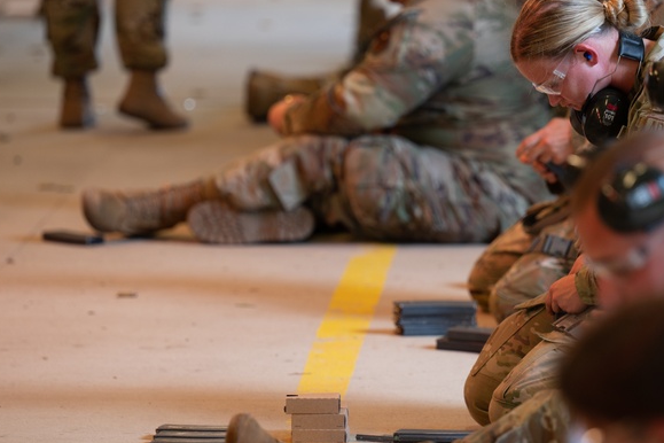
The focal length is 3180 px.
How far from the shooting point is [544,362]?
26.9ft

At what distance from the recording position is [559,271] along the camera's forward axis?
11.0 metres

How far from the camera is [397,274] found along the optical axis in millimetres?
13077

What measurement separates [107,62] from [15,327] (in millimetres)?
12814

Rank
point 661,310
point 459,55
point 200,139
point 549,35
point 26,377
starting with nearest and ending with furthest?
point 661,310 < point 549,35 < point 26,377 < point 459,55 < point 200,139

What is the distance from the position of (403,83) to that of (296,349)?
2.45 m

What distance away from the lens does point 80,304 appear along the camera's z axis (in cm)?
1218

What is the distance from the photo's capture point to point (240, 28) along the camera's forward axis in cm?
2697

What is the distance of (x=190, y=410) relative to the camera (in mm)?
9650

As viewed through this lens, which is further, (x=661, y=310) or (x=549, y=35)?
(x=549, y=35)

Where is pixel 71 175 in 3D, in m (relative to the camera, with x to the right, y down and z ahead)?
(-1.38, -0.25, 16.86)

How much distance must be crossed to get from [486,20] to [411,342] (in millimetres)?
2456

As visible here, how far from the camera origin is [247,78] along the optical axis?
21.7m

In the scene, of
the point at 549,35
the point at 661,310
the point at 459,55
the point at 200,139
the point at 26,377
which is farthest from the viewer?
the point at 200,139

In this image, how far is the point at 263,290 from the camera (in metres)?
12.6

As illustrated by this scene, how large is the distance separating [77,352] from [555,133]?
184 centimetres

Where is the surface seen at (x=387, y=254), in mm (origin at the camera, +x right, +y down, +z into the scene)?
(239, 142, 13796)

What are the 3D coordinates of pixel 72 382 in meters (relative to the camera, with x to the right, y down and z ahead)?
(-0.83, 0.52, 10.23)

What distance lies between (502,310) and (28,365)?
173 centimetres

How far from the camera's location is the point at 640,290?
201 inches

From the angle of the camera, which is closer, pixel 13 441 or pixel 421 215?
pixel 13 441

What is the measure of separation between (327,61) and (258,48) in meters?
1.91
